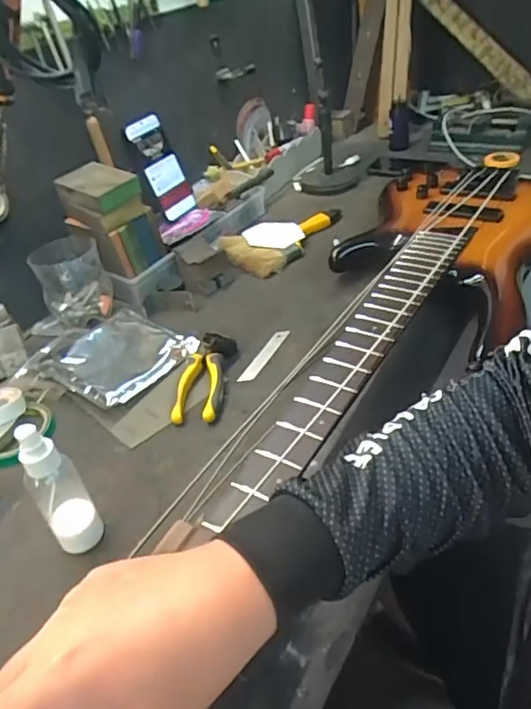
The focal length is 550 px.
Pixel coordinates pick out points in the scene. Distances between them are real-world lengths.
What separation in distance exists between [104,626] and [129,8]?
0.767 metres

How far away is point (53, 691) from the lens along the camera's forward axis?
24.6 centimetres

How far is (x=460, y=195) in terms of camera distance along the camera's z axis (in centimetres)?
80.2

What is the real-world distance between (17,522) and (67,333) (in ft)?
1.026

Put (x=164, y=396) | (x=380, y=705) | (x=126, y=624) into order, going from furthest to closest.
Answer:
(x=380, y=705) → (x=164, y=396) → (x=126, y=624)

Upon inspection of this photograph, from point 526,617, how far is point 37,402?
0.574 m

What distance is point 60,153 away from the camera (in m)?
0.728

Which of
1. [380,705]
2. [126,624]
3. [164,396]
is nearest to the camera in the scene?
[126,624]

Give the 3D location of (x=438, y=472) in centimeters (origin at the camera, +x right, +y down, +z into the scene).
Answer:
(11.0, 7.5, 34.8)

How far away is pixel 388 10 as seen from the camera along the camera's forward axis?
1.485 metres

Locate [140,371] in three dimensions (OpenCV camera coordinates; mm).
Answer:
(-150, 20, 654)

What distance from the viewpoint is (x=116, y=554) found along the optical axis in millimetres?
490

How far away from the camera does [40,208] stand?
74.1 cm

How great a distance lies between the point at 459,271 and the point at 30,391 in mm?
533

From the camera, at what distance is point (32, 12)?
640 mm

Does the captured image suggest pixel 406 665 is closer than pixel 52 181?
No

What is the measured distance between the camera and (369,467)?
0.340 m

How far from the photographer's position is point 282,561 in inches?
11.58

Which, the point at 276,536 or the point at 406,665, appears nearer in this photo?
the point at 276,536

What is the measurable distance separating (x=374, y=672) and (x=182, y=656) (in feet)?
2.994

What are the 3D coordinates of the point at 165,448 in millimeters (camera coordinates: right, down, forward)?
(-105, 99, 576)

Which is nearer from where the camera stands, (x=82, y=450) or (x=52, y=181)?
(x=82, y=450)

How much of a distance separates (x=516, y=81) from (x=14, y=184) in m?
1.075
